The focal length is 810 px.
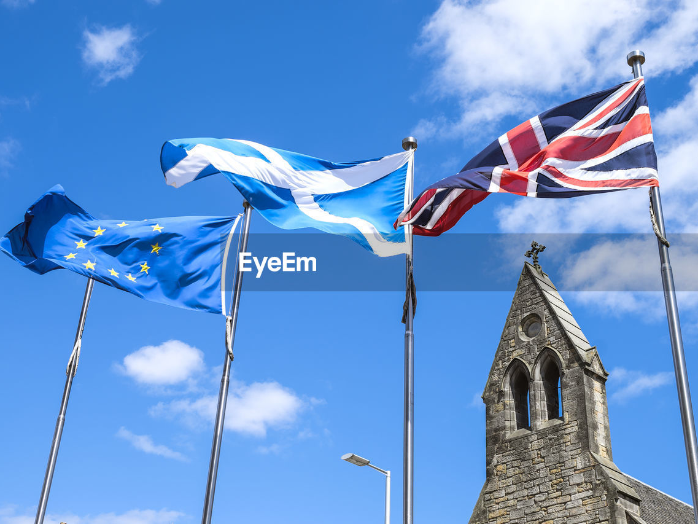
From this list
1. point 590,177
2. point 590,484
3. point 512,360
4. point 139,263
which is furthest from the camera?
point 512,360

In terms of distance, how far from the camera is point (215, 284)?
14.2m

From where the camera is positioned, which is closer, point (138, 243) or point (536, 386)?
point (138, 243)

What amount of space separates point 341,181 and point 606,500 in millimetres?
8912

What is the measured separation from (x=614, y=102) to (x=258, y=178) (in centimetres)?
566

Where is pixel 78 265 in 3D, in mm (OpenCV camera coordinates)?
(-4973, 67, 14881)

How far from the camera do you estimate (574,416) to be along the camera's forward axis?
18507 millimetres

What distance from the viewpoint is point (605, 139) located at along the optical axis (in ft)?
39.7

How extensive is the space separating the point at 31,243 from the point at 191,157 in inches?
181

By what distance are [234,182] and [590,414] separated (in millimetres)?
10062

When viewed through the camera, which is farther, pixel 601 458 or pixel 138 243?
pixel 601 458

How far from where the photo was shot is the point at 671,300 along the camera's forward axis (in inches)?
427

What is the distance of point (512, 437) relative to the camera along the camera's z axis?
1940 cm

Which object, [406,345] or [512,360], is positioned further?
[512,360]

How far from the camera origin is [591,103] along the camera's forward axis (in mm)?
12464

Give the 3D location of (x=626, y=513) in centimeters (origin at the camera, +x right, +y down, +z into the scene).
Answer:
(564, 511, 1662)

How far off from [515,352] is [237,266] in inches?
360

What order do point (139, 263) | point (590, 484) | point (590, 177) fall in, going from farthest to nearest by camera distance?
point (590, 484), point (139, 263), point (590, 177)

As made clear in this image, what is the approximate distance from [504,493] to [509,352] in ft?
11.8

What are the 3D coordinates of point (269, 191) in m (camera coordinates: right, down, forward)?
(-1.29, -1.15, 13.26)

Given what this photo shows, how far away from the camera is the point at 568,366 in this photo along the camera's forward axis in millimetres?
19289

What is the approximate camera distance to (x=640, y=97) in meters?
12.3

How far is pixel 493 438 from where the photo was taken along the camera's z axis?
1981cm
